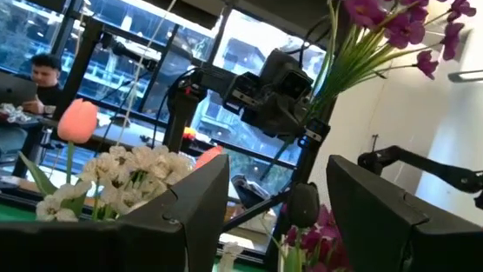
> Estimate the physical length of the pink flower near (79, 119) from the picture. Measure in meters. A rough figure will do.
0.05 metres
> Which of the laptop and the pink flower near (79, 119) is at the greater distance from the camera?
The laptop
